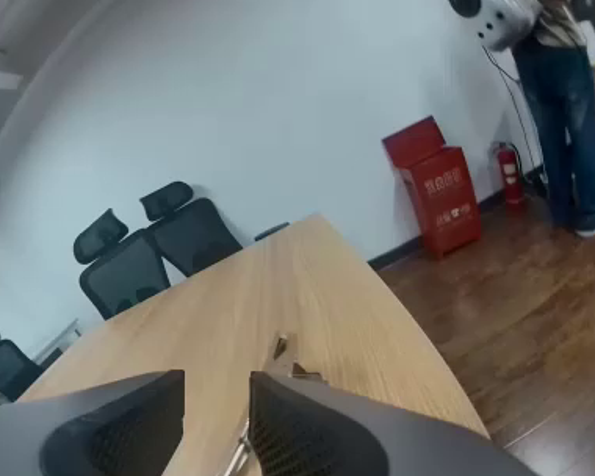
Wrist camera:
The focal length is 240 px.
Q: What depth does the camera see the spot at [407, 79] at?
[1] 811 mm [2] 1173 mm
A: 2
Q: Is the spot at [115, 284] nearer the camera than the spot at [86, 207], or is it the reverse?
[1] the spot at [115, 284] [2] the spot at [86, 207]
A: 1
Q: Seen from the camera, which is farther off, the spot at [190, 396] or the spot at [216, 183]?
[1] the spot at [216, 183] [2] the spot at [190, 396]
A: 1
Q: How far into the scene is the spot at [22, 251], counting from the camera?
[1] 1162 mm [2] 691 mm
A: 1
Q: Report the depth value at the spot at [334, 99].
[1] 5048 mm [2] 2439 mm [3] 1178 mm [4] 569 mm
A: 3
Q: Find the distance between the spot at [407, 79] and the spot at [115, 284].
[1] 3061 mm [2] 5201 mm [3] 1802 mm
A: 3
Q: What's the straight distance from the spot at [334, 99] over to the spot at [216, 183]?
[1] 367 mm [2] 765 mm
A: 2
